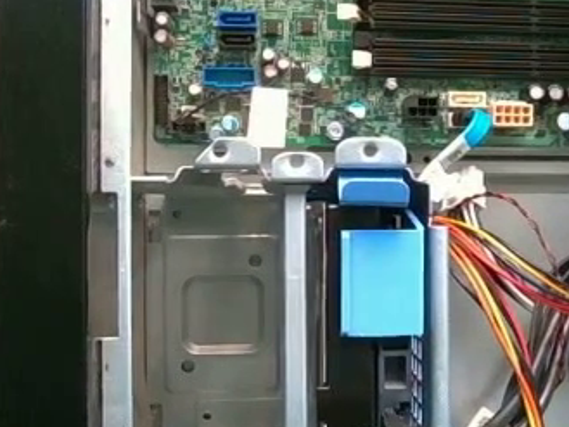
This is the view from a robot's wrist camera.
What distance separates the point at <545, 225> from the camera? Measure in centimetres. about 32 cm
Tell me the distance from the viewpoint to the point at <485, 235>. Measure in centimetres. about 25 cm
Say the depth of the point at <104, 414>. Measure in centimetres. about 16 cm
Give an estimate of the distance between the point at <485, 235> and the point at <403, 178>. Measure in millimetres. about 100 mm
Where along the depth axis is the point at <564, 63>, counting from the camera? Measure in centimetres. about 30 cm
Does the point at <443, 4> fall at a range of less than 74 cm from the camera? yes
